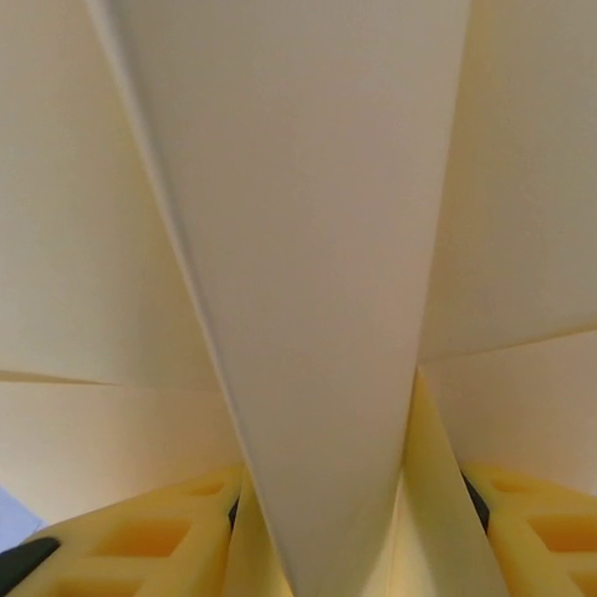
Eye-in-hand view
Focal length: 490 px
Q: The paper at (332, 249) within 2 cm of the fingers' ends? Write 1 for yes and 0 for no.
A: 0
